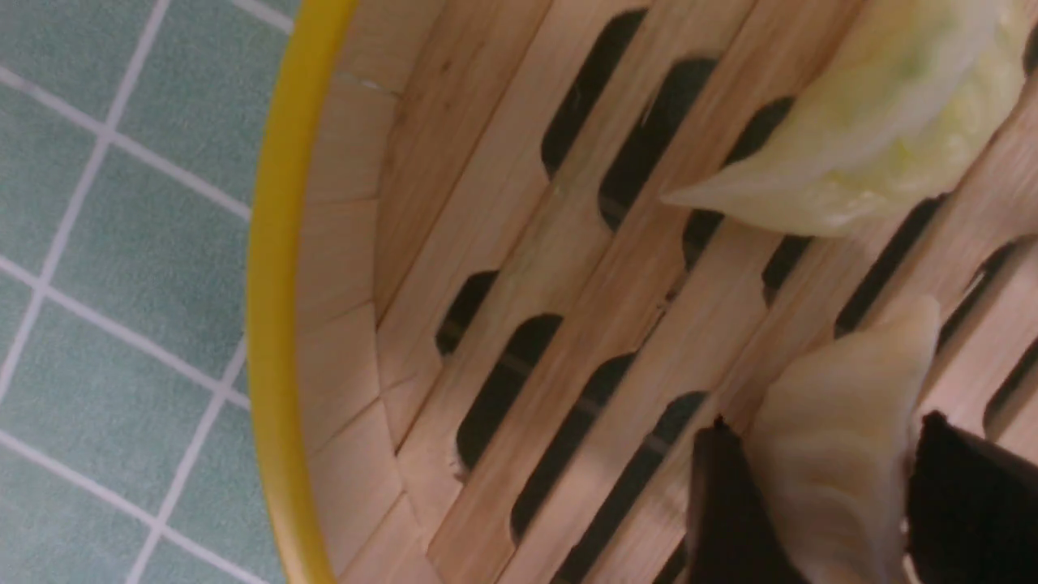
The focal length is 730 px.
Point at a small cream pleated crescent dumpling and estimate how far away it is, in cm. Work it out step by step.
Pixel: (877, 143)
Opposite edges: (819, 77), (932, 196)
Apparent span = √((932 − 819)² + (196 − 77)²) = 164 px
Actual span ≈ 2.7 cm
Depth = focal length × actual span / apparent span = 730 × 2.7 / 164 = 12.0 cm
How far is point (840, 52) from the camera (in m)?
0.120
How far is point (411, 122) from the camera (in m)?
0.127
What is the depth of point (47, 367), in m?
0.178
